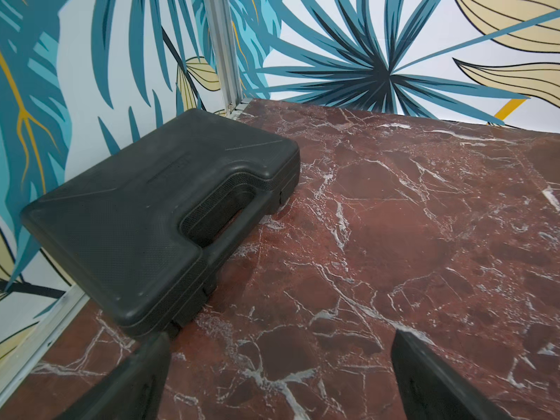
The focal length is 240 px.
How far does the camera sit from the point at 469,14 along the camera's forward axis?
0.346 metres

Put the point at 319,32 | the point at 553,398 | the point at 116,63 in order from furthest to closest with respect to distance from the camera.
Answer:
1. the point at 319,32
2. the point at 116,63
3. the point at 553,398

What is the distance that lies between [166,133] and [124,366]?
0.283 m

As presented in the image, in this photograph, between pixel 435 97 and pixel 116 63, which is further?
pixel 435 97

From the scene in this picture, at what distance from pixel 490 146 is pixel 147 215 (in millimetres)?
482

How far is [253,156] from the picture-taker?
0.854 ft

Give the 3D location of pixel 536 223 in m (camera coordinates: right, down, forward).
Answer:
(0.296, 0.015, 0.270)

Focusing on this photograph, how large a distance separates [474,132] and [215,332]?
0.477 m

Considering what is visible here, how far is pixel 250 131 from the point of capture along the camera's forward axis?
0.295 meters

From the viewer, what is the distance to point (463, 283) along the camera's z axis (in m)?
0.228

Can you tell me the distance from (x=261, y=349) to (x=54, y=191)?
0.253 m

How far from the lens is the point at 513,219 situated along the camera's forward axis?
0.274 metres

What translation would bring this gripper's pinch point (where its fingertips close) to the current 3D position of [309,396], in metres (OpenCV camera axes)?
(0.022, 0.082, 0.082)

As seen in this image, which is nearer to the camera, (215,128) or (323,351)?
(323,351)

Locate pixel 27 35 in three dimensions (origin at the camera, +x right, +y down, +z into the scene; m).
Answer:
(-0.228, -0.148, 0.212)

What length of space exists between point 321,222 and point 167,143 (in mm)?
208

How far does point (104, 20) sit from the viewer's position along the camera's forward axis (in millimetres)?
270

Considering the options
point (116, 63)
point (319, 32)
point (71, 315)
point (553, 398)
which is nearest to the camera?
point (553, 398)

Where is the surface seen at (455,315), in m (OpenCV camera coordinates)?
(0.157, 0.088, 0.210)

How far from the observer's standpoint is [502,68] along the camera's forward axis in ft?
1.223

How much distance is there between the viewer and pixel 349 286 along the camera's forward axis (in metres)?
0.231

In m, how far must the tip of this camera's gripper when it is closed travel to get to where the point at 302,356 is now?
0.119

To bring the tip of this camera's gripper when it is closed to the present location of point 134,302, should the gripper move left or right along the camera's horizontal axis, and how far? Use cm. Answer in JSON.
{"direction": "left", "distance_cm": 10.1}

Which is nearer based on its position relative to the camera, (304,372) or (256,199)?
(304,372)

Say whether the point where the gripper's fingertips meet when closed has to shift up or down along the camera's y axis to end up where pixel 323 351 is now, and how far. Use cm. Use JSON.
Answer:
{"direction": "down", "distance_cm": 6.0}

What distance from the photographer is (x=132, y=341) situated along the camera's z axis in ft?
0.677

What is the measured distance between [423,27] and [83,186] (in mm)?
513
